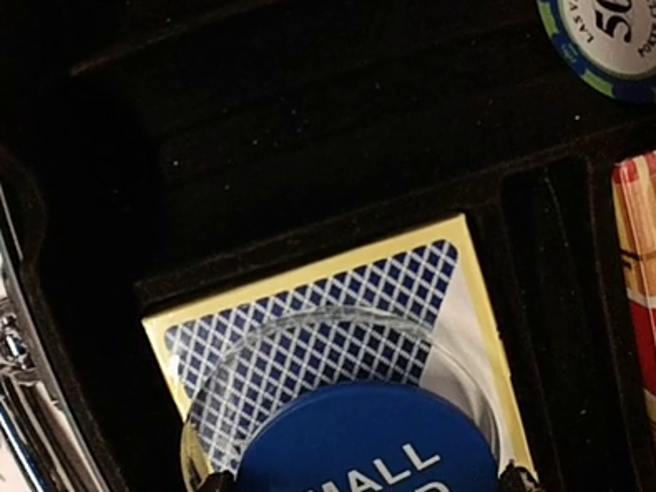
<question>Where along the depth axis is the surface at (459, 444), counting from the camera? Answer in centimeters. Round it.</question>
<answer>9 cm or so.</answer>
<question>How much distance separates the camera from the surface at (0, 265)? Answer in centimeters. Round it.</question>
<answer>Around 13 cm.</answer>
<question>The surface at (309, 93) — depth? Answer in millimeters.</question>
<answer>The depth is 110 mm.</answer>
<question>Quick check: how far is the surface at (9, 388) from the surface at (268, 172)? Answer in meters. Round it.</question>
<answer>0.09 m</answer>
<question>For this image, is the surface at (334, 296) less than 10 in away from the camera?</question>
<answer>yes</answer>
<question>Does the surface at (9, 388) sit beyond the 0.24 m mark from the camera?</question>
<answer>no</answer>
